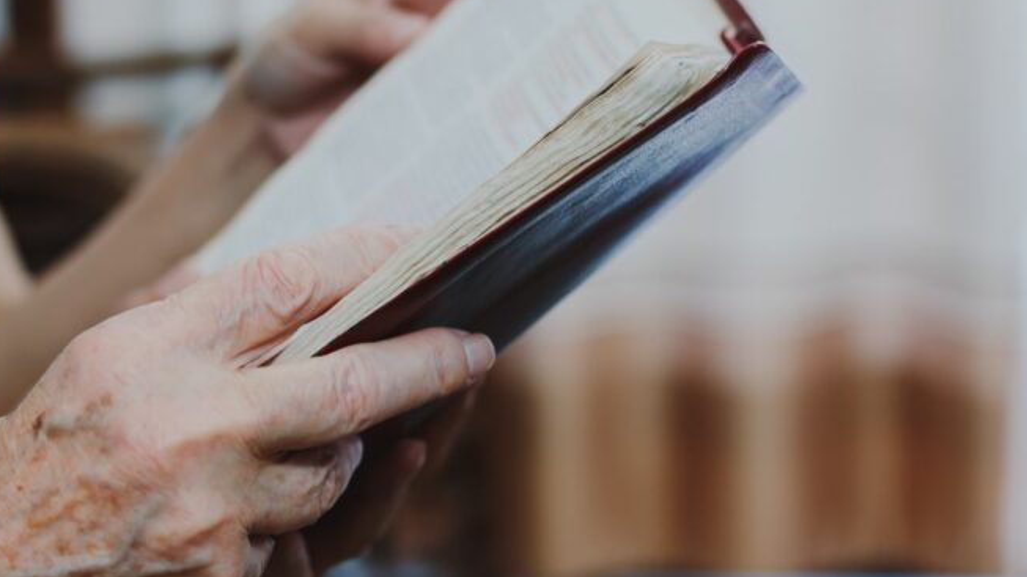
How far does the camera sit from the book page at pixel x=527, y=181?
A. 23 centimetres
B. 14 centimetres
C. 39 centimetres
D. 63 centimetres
D

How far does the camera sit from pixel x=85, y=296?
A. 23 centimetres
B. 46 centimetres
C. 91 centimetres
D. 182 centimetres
C

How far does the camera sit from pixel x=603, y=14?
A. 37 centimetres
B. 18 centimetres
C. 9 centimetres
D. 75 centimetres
D

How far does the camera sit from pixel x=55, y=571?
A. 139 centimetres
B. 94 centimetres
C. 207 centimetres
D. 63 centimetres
D

